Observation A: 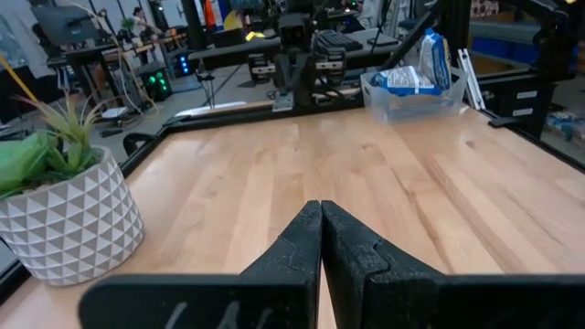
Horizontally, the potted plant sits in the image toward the left.
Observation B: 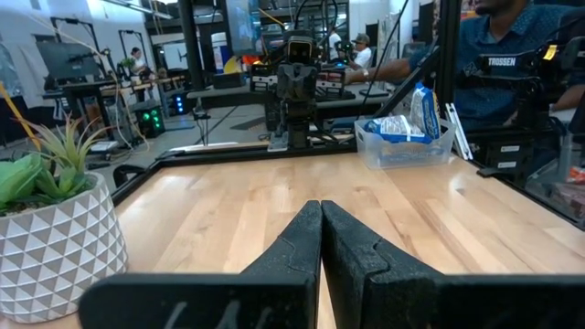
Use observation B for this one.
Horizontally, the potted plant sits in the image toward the left.
